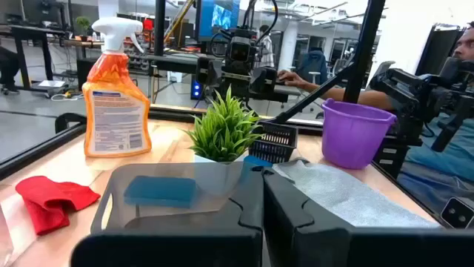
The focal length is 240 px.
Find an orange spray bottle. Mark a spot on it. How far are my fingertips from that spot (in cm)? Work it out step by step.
Where the fingertips would meet: pixel (261, 178), depth ≈ 11.0 cm
Orange spray bottle: pixel (117, 102), depth ≈ 45.5 cm
Forward = object depth − fingertip depth = 45.5 − 11.0 = 34.5 cm
Right of the fingertips ≈ -24.2 cm
Down from the fingertips ≈ -8.3 cm
Total distance = √(forward² + right² + down²) = √(34.5² + (-24.2)² + (-8.3)²) = 43.0 cm
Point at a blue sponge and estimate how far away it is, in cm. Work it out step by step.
Pixel: (161, 191)
Edge pixels: (126, 189), (195, 193)
Size in pixels = √((195 − 126)² + (193 − 189)²) = 69 px
Physical size ≈ 9.1 cm
Distance from the camera = focal length × physical size / size in pixels = 240 × 9.1 / 69 = 31.7 cm
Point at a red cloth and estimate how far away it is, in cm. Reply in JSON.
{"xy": [49, 196], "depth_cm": 30.5}
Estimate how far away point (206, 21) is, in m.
0.99
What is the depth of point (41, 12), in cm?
356.0
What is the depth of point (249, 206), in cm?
6.9
